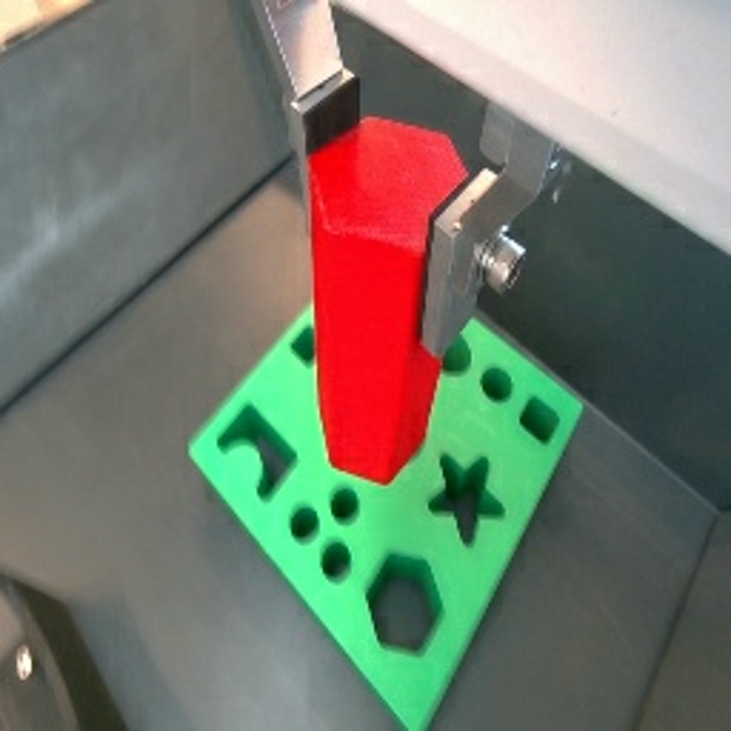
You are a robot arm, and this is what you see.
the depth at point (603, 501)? around 38.1 centimeters
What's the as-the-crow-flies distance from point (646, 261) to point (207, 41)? around 49.2 centimeters
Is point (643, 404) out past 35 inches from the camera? nope
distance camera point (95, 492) around 39.6 centimeters
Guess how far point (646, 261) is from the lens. around 32.6 centimeters
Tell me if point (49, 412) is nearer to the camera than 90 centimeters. yep
